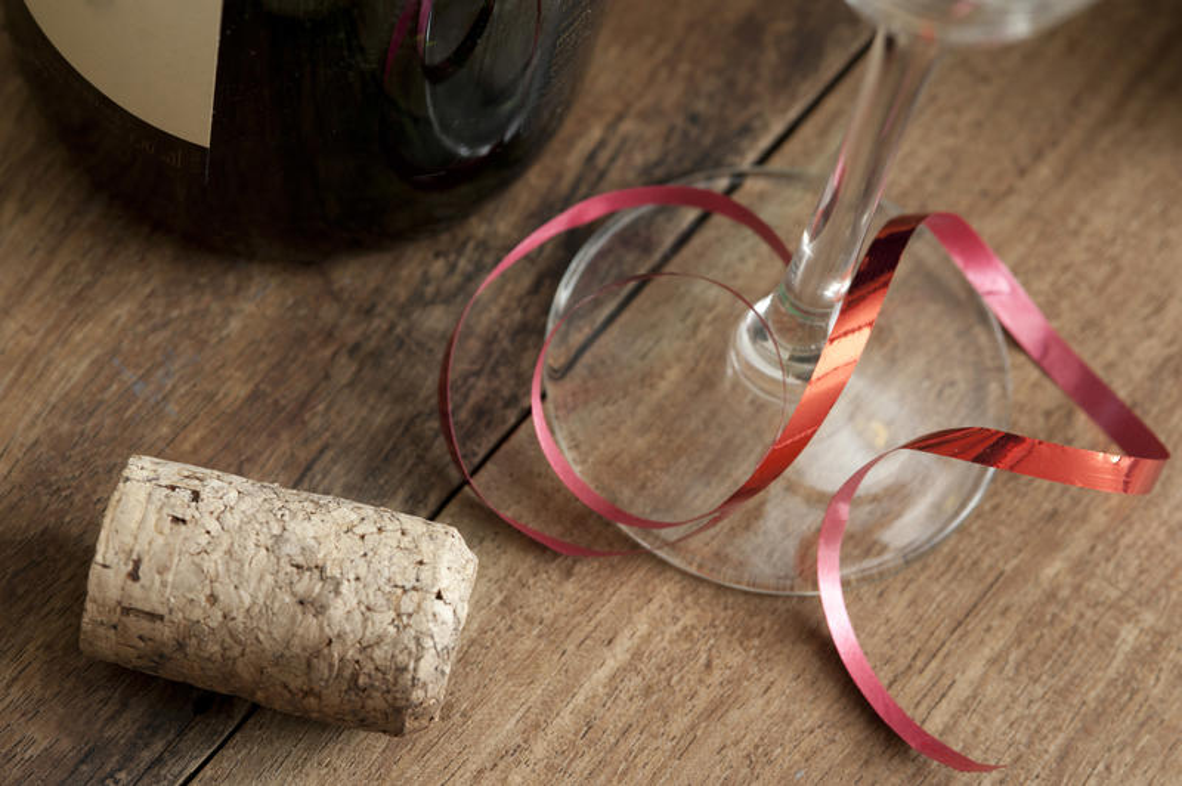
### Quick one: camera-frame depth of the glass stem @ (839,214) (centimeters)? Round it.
approx. 23 cm

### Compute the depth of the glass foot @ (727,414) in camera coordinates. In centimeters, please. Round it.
approx. 26 cm

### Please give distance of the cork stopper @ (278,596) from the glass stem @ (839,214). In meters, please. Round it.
approx. 0.08 m

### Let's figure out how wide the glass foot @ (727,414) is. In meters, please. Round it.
approx. 0.07 m

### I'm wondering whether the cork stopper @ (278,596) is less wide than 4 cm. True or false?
true

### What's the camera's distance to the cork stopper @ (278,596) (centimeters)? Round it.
approx. 22 cm

